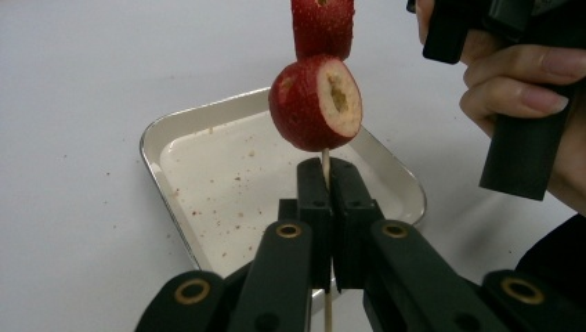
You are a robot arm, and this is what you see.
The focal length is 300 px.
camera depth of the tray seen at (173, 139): 21.2 centimetres
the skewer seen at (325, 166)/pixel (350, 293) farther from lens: Pixel (350, 293)
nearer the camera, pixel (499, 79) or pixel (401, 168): Pixel (499, 79)
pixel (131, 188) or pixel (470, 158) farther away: Pixel (470, 158)
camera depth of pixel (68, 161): 19.1 centimetres
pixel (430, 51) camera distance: 14.9 centimetres
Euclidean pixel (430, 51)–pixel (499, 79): 3.5 centimetres
